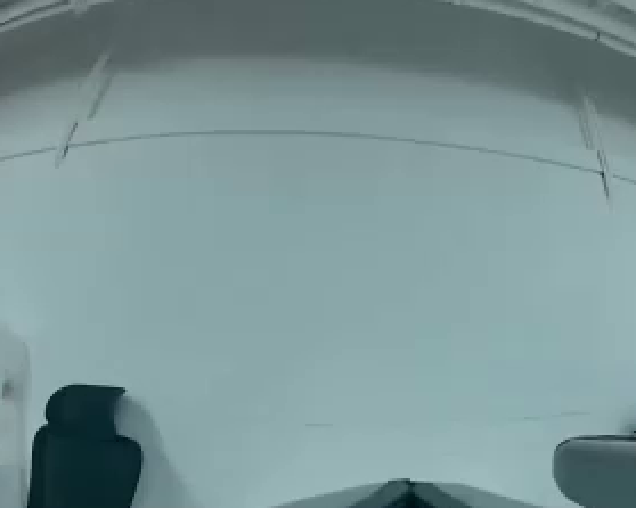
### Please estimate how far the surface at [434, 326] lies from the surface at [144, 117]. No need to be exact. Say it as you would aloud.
Sixty inches

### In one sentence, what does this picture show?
It shows a largely empty, pale blue-green surface seen through a wide-angle camera, with a few dark and grey shapes along the bottom edge.

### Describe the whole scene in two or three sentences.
A wide, mostly bare pale surface with a blue-green tint fills the view, crossed near the top by a thin curved line. A dark object with a rounded top stands at the lower left, a grey rounded object sits at the lower right edge, and a dark pointed shape pokes up at the bottom. Slanted thin strips appear near the upper left and upper right.

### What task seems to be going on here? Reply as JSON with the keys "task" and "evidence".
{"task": "unclear", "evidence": "The view is mostly a bare pale surface, and nothing is plainly being handled."}

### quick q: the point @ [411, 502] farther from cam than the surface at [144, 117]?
No

